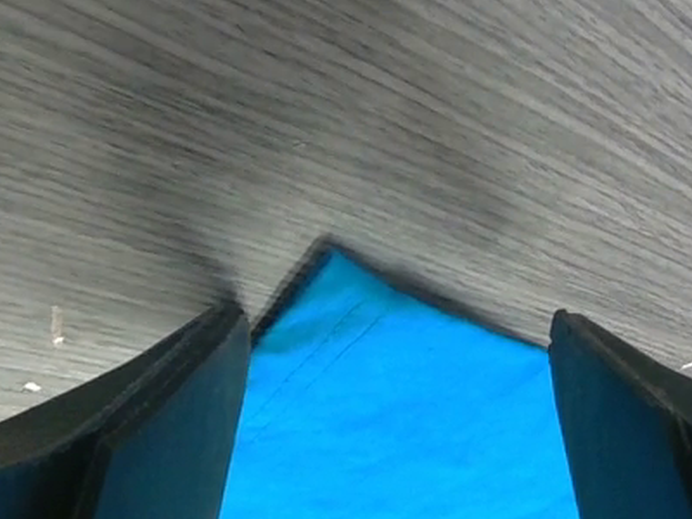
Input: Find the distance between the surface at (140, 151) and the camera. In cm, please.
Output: 12.6 centimeters
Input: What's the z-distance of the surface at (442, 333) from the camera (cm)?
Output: 17.0 centimeters
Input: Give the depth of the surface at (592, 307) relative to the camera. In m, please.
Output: 0.184 meters
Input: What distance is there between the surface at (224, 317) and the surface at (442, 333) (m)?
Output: 0.060 meters
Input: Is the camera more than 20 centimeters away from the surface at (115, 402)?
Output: no
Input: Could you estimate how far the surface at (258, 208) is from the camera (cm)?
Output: 13.9 centimeters
